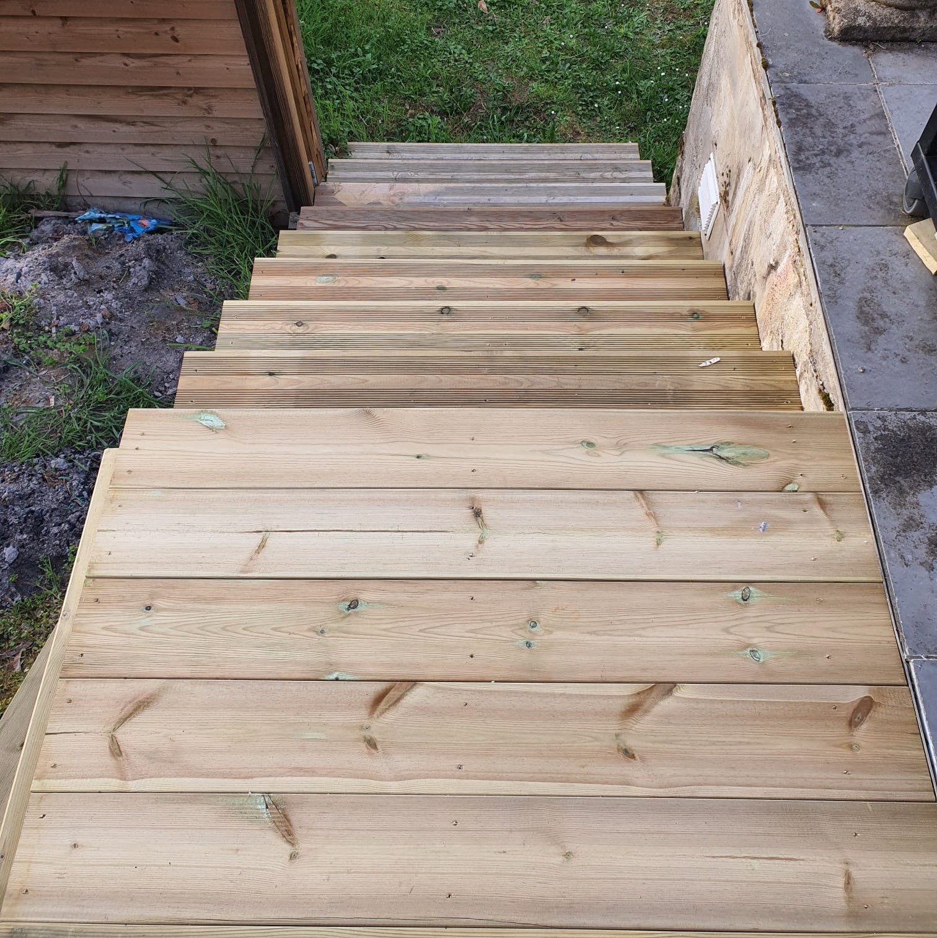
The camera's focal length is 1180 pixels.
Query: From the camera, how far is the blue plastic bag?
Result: 2.79 meters
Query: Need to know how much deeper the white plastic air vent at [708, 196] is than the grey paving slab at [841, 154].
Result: 0.50 meters
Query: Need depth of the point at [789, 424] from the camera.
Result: 1.60 meters
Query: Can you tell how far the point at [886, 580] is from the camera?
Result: 1.49 meters
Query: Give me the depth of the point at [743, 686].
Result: 1.41 meters
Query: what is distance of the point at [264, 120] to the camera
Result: 2.59 meters
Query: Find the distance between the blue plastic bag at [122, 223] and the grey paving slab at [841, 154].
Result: 1.67 meters
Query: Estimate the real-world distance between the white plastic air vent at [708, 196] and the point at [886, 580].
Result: 1.19 meters
